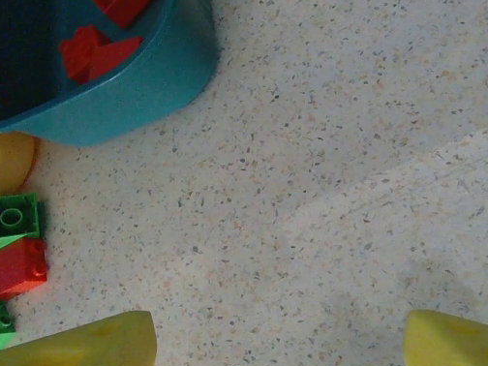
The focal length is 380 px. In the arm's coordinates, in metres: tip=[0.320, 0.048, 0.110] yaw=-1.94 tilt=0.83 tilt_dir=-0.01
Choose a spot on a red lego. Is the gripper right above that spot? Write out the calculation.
Red lego: at (10, 267)
Going straight down, the gripper lands at: (352, 318)
Error right in the picture ≈ -0.225 m
Error up in the picture ≈ 0.032 m
Picture right, in the arm's axes = (cos(yaw), sin(yaw)) = (cos(-1.94), sin(-1.94)) = (-0.361, -0.933)
Picture up, in the arm's axes = (-sin(yaw), cos(yaw)) = (0.933, -0.361)
Move = error right * picture right + error up * picture up = -0.225 * (-0.361, -0.933) + 0.032 * (0.933, -0.361) = (0.111, 0.198) m
New position = tip + move = (0.320, 0.048) + (0.111, 0.198) = (0.431, 0.246) m
Length of the move = sqrt(0.111^2 + 0.198^2) = 0.227 m
Lined up (within 0.02 m)? 0.227 >= 0.02, so no
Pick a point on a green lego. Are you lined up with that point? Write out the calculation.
Green lego: at (12, 216)
Going straight down, the gripper lands at: (352, 318)
Error right in the picture ≈ -0.229 m
Error up in the picture ≈ 0.068 m
Picture right, in the arm's axes = (cos(yaw), sin(yaw)) = (cos(-1.94), sin(-1.94)) = (-0.361, -0.933)
Picture up, in the arm's axes = (-sin(yaw), cos(yaw)) = (0.933, -0.361)
Move = error right * picture right + error up * picture up = -0.229 * (-0.361, -0.933) + 0.068 * (0.933, -0.361) = (0.146, 0.189) m
New position = tip + move = (0.320, 0.048) + (0.146, 0.189) = (0.466, 0.237) m
Length of the move = sqrt(0.146^2 + 0.189^2) = 0.239 m
Lined up (within 0.02 m)? 0.239 >= 0.02, so no
